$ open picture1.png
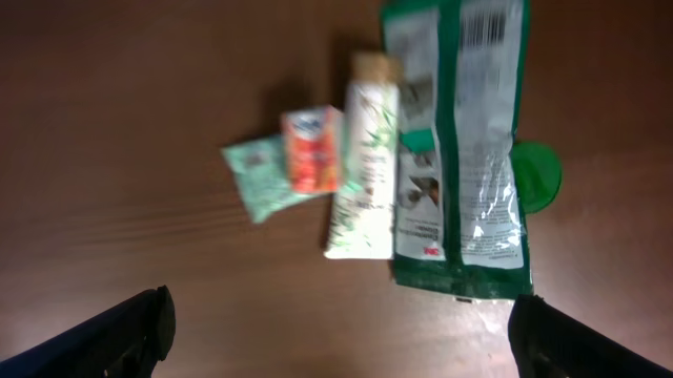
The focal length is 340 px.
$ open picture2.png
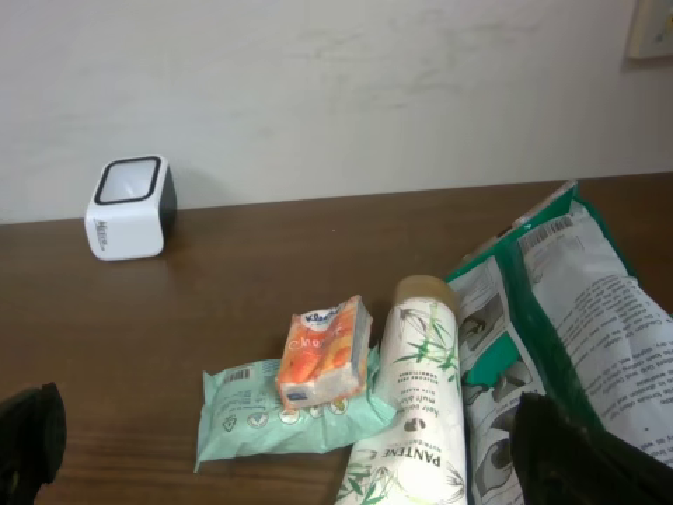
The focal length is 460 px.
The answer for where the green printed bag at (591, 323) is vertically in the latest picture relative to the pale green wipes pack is up.
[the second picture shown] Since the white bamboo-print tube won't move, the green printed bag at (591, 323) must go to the left in the image to meet it.
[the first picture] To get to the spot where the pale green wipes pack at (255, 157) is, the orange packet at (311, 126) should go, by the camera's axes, 5.6 centimeters to the left, 2.5 centimeters down and 3.2 centimeters forward.
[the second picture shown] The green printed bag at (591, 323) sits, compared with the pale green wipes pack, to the right in the photo.
